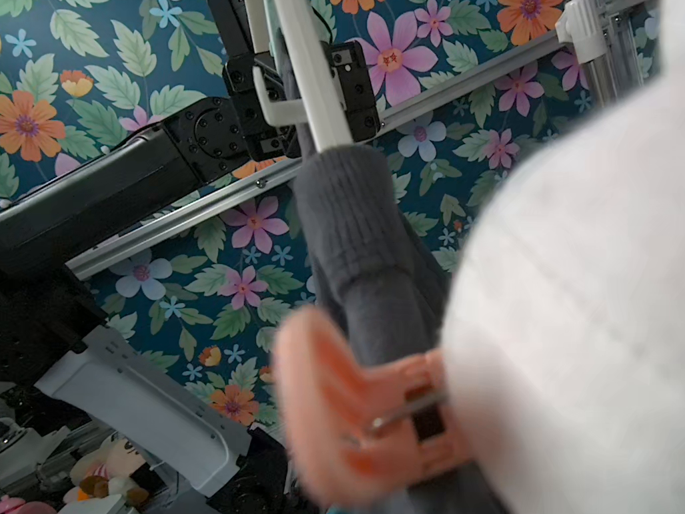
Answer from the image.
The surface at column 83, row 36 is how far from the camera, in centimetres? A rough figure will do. That's 77 cm.
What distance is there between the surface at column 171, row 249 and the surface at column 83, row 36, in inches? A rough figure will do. Estimated: 12 in.
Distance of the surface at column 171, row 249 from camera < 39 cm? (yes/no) No.
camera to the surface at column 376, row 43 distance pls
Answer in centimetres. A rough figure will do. Around 74 cm.
